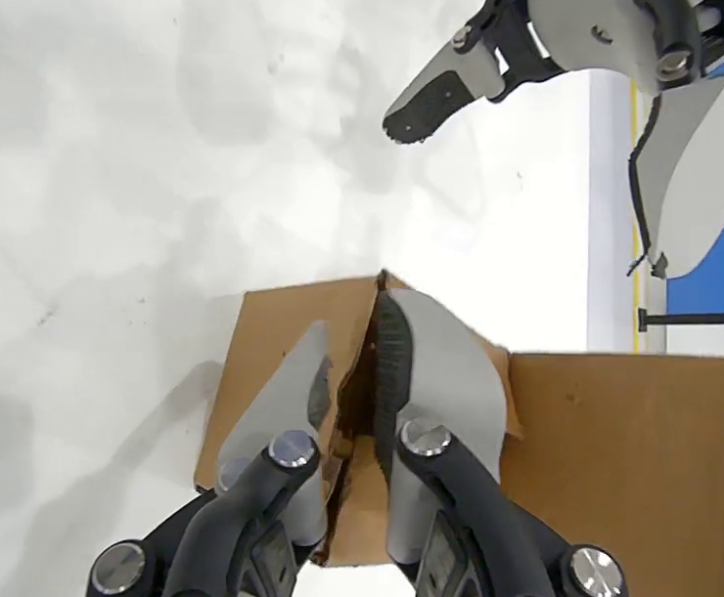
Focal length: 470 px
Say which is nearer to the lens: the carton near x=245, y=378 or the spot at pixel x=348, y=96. the carton near x=245, y=378
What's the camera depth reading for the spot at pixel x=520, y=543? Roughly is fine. around 6 centimetres
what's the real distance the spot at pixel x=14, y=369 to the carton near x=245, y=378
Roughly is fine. around 7 centimetres
